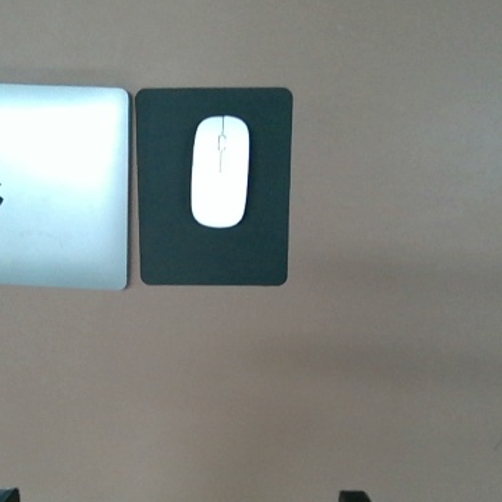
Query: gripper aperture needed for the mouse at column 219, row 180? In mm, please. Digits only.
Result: 59
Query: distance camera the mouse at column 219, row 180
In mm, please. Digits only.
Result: 573
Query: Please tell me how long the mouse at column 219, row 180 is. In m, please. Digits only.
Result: 0.115
